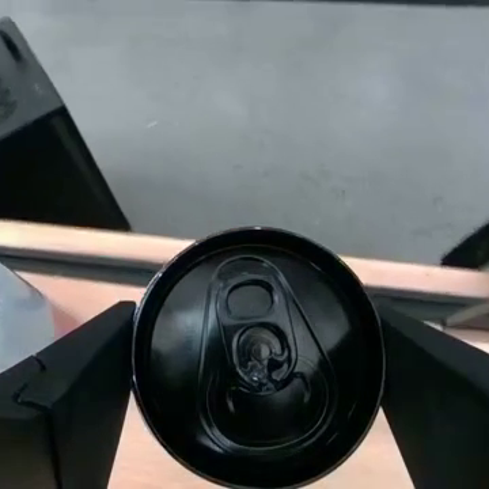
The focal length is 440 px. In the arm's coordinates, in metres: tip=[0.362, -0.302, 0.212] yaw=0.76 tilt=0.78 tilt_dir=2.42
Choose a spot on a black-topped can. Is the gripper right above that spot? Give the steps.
Black-topped can: pixel (260, 344)
Where the gripper would land: (255, 322)
Offset right in the picture ≈ 0.001 m
Offset up in the picture ≈ -0.008 m
Picture right, in the arm's axes = (cos(yaw), sin(yaw)) = (cos(0.76), sin(0.76)) = (0.725, 0.689)
Picture up, in the arm's axes = (-sin(yaw), cos(yaw)) = (-0.689, 0.725)
Move = offset right · picture right + offset up · picture up = 0.001 · (0.725, 0.689) + (-0.008) · (-0.689, 0.725) = (0.006, -0.005) m
New position = tip + move = (0.362, -0.302) + (0.006, -0.005) = (0.368, -0.307) m
Length of the move = √(0.006² + (-0.005)²) = 0.008 m
Lined up (within 0.02 m)? 0.008 < 0.02, so yes
